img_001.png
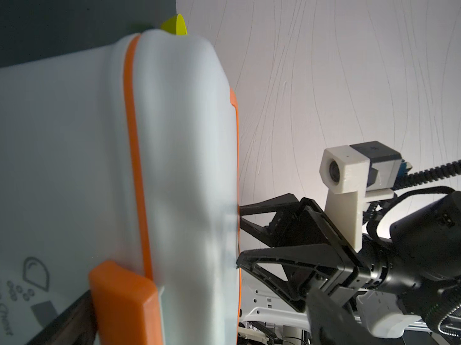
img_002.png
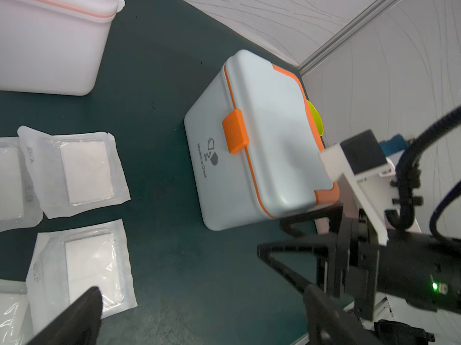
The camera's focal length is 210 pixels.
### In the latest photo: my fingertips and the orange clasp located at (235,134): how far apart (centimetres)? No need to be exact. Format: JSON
{"value_cm": 21}

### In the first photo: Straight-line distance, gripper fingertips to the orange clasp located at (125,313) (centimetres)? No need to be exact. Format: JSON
{"value_cm": 3}

